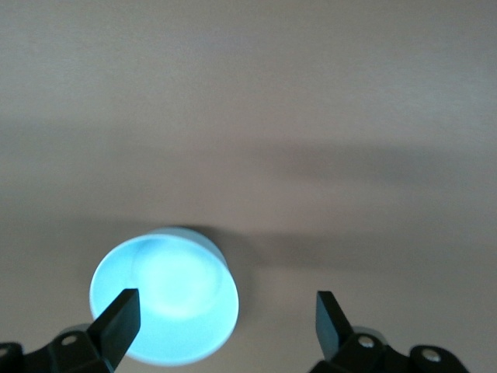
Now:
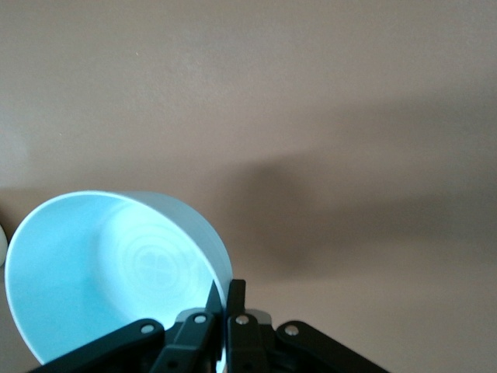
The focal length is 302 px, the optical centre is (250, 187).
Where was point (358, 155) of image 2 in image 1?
[36, 205]
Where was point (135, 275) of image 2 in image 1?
out of view
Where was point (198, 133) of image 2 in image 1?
out of view
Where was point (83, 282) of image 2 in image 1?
out of view
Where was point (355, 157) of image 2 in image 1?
[33, 206]
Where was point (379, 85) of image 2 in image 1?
[55, 148]
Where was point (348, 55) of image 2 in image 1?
[28, 114]
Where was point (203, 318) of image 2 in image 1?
on the gripper
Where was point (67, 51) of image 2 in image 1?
out of view
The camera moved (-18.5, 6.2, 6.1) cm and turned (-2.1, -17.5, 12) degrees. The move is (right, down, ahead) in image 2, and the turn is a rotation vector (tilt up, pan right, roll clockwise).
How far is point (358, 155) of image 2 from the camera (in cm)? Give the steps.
Match in image 1: (36, 205)
Lens distortion: small
Corrected for the turn = (36, 205) rotated by (2.1, 17.5, -12) degrees = (159, 221)
Disparity in x = 159 − 358 = -199 px
Pixels from centre = 159 − 250 = -91 px
Depth = (focal length × move right − pixels from centre × move ahead) ÷ disparity = (302 × (-18.5) − (-91) × 6.1) ÷ (-199) = (-5587 − (-555.1)) ÷ (-199) = -5031.9 ÷ (-199) = 25.3 cm
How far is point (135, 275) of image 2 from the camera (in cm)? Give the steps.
Match in image 1: out of view, so can't triangulate
Depth by eye ≈ 18.3 cm
